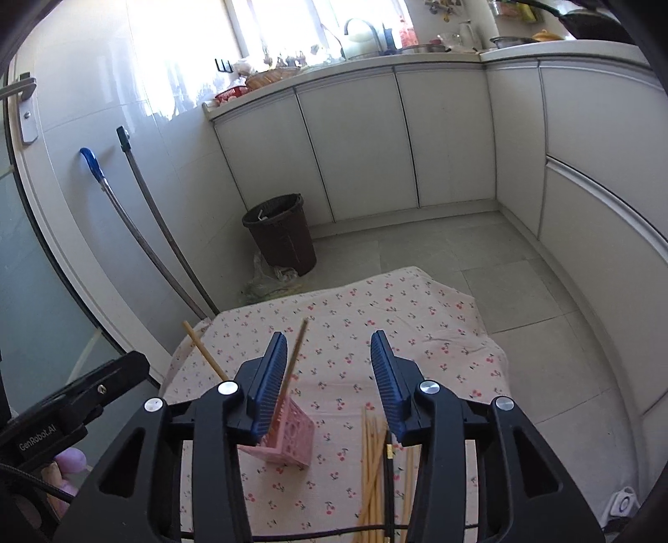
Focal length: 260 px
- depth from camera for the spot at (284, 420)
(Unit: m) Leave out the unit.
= 0.239
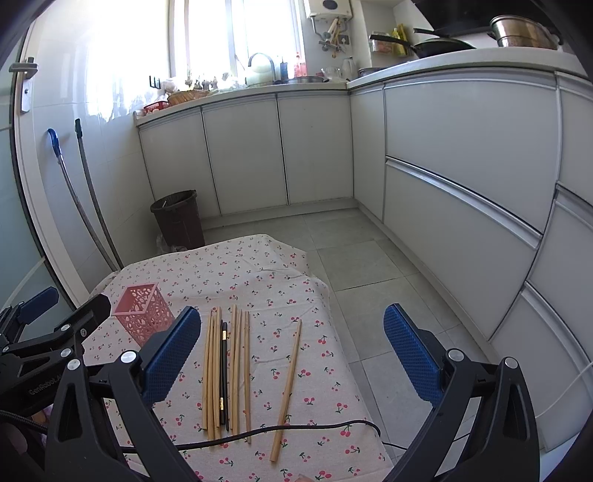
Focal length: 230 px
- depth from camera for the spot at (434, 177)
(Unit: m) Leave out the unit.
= 0.595
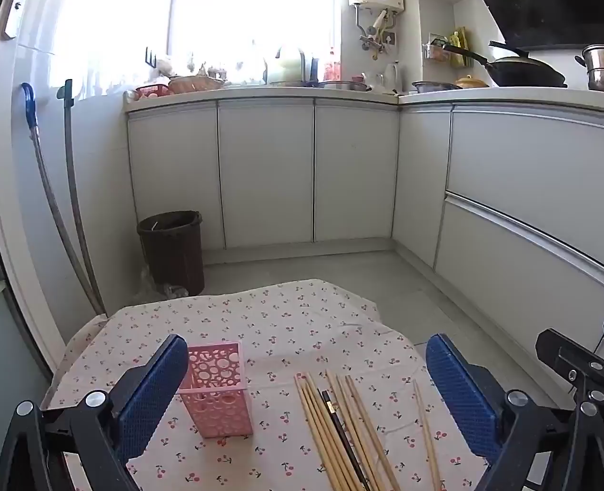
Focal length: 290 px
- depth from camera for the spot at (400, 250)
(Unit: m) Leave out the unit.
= 1.442
